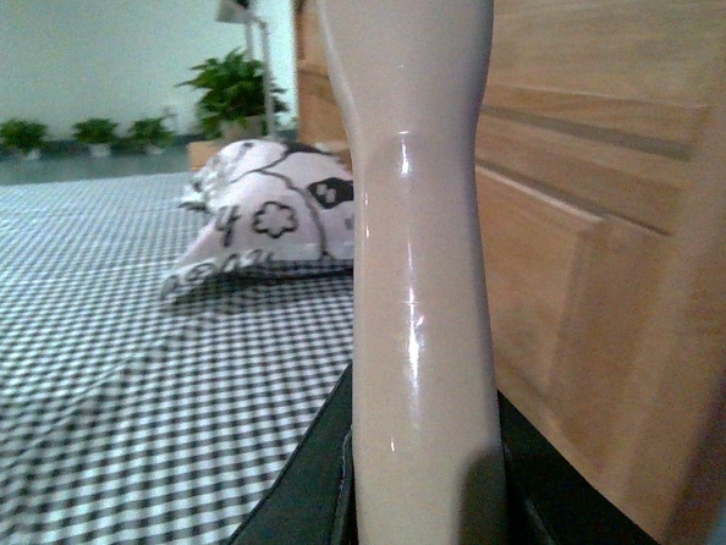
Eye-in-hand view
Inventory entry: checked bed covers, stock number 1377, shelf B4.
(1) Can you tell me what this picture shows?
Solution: A smooth, glossy beige object is held upright close to the camera, in front of a bed with a black-and-white checked cover, a patterned pillow, wooden panelling and some potted plants.
(2) Length of the straight line joining the pale handle at column 423, row 276 and the spot at pixel column 87, row 280? Tell me briefly.
Solution: Roughly 931 millimetres.
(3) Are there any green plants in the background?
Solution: Yes, several potted ones.
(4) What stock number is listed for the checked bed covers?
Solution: The stock number listed is 1377.
